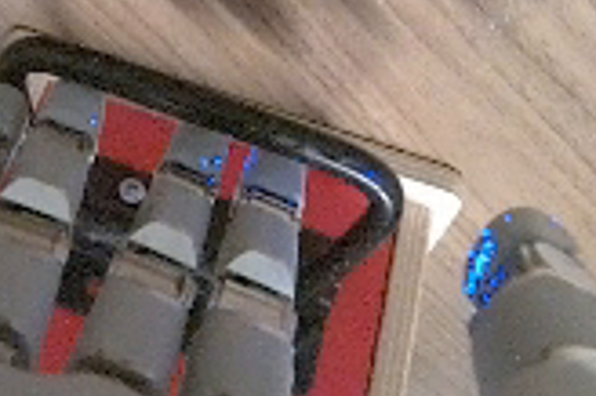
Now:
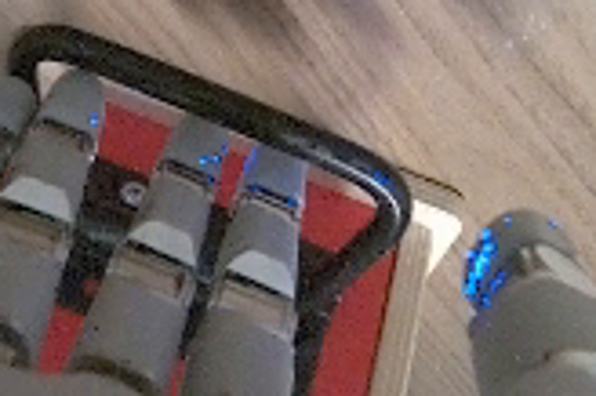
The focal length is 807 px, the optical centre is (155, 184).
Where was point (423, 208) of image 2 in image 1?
[419, 189]
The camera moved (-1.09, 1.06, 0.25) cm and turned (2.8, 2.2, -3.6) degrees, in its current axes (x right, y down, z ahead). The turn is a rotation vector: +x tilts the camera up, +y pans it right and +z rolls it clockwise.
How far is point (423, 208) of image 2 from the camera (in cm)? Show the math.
In image 1: (419, 189)
Lens distortion: small
Corrected for the turn = (419, 189) rotated by (-2.8, -2.2, 3.6) degrees = (384, 244)
Parallax in x = 384 - 423 = -39 px
Pixels from centre = 384 - 155 = 229 px
Depth = (focal length · move right - pixels from centre · move ahead) / parallax = (807 · (-1.09) - 229 · 0.25) / (-39) = (-879.63 - 57.25) / (-39) = -936.88 / (-39) = 24.0 cm
